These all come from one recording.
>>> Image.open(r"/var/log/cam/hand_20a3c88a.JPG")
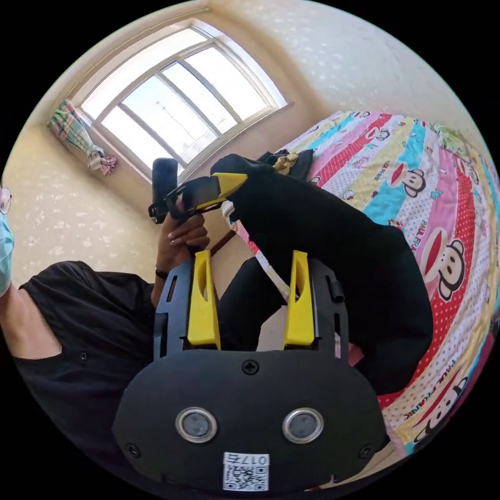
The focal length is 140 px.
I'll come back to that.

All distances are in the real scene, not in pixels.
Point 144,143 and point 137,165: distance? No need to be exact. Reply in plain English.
It comes to 27 cm.
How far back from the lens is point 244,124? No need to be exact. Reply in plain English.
I'd say 129 cm.
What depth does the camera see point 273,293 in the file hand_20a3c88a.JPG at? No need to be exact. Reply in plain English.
Approximately 52 cm.
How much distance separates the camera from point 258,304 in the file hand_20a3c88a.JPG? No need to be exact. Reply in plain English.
50 cm or so.
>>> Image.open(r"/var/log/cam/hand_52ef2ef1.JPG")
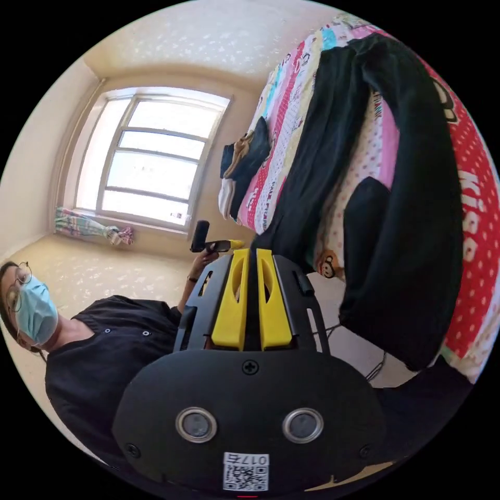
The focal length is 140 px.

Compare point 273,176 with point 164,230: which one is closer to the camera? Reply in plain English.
Point 273,176, by the look of it.
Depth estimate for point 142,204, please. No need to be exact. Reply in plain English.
The depth is 154 cm.
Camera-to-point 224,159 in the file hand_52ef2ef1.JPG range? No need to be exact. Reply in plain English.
Looks like 74 cm.
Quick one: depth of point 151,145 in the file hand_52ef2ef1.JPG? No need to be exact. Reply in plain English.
Its depth is about 130 cm.
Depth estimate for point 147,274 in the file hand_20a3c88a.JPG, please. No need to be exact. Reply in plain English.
Maybe 93 cm.
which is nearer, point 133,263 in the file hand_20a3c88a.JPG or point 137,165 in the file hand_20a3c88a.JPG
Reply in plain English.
It's point 133,263 in the file hand_20a3c88a.JPG.
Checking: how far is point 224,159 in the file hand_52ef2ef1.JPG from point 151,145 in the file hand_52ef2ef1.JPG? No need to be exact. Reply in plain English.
The distance is about 153 cm.
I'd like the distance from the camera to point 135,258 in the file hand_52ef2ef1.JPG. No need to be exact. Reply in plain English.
The depth is 135 cm.
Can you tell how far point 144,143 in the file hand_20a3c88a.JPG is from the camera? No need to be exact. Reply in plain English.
108 cm from the camera.
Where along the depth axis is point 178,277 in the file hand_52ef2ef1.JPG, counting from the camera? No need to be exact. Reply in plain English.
Roughly 136 cm from the viewpoint.
